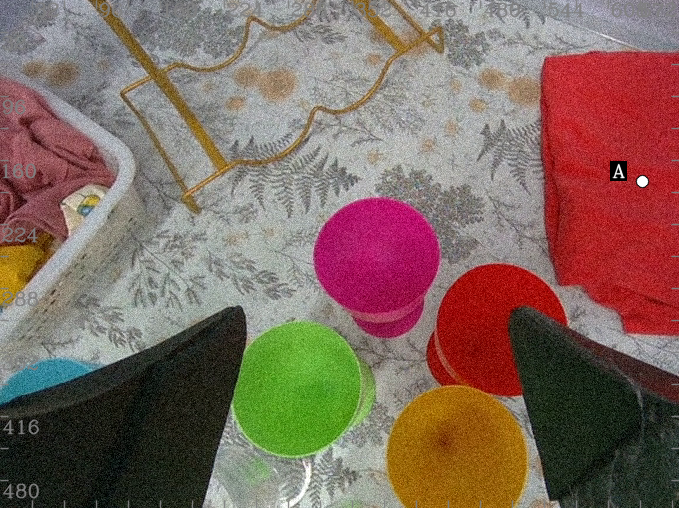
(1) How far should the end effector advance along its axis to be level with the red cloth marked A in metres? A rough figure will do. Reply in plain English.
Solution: Depth-wise, along the approach, the red cloth marked A lies in front of the fingers by 0.27 meters.
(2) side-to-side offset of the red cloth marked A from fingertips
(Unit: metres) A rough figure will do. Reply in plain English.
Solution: Measured left/right from the fingertips, the red cloth marked A sits 0.26 meters to the right.
